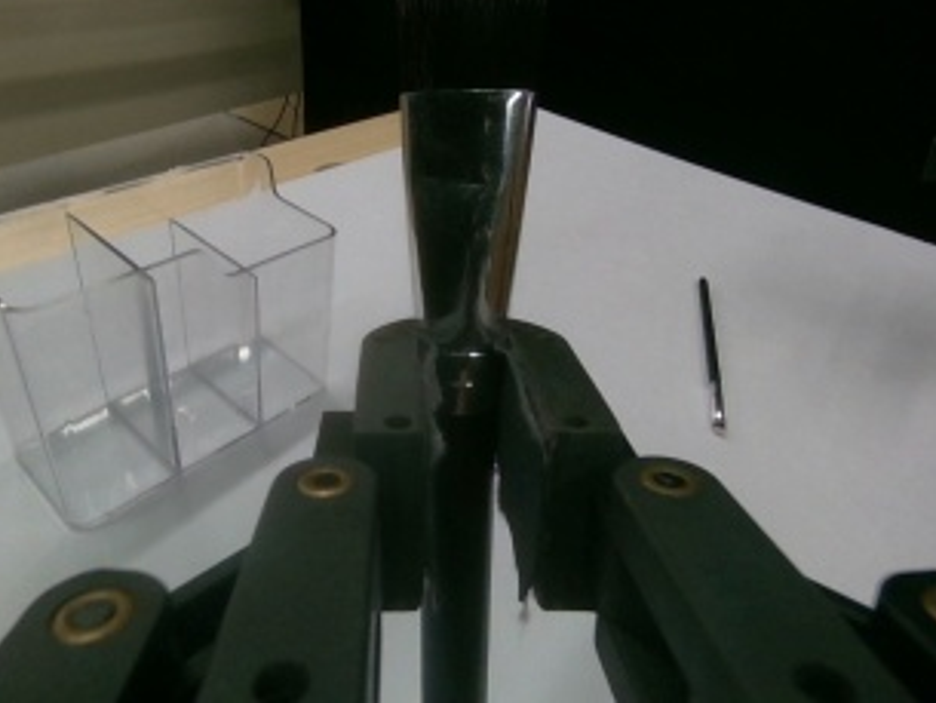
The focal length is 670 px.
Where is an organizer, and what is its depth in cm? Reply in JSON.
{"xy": [145, 305], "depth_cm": 21.3}
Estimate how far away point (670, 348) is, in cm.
37.8
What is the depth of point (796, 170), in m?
0.97
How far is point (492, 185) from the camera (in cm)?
8.4
